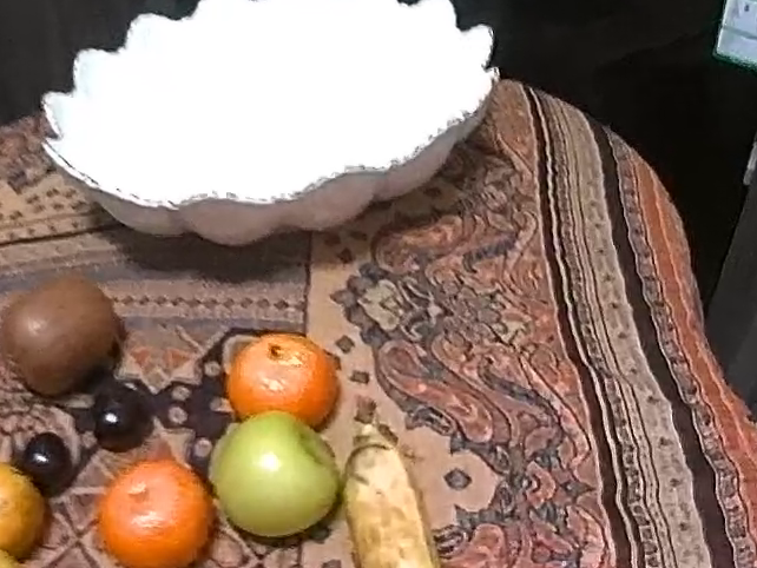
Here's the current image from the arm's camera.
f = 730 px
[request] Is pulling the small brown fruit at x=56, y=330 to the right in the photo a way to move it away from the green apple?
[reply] no
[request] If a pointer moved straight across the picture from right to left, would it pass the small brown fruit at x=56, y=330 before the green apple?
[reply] no
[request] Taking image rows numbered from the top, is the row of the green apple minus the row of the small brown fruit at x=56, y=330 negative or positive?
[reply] positive
